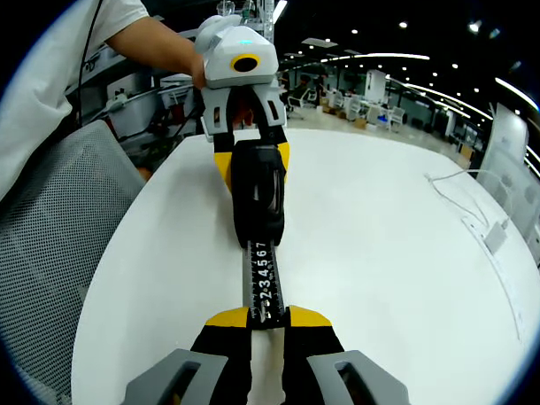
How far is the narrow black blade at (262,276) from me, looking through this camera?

Around 131 millimeters

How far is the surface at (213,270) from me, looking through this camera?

Around 151 millimeters

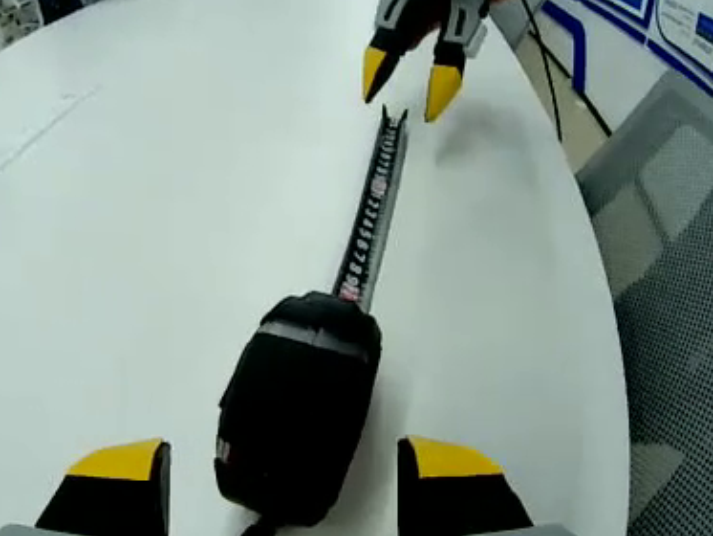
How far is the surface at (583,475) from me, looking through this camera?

Around 177 millimeters

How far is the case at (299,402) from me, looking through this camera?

Around 109 millimeters

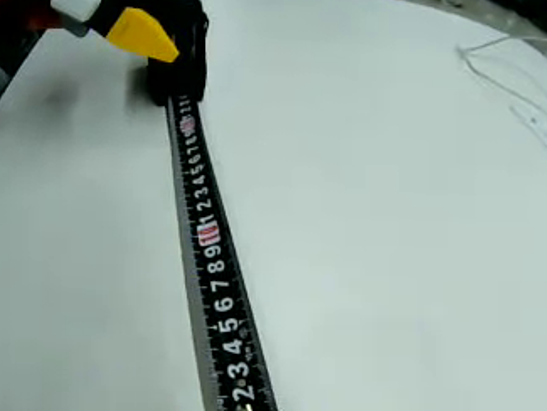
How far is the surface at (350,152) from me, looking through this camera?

Around 243 millimeters

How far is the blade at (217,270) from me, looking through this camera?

Around 161 millimeters

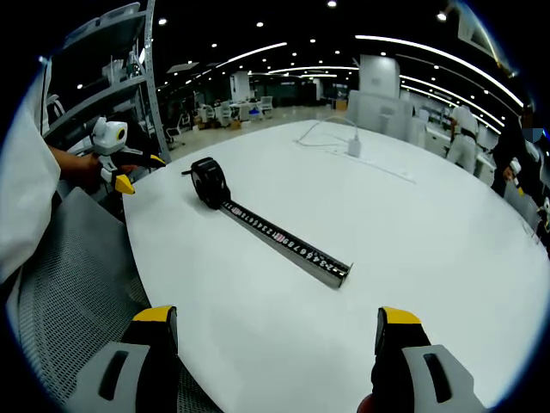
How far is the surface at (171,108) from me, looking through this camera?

Around 3666 millimeters

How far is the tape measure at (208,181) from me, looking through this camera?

Around 293 millimeters

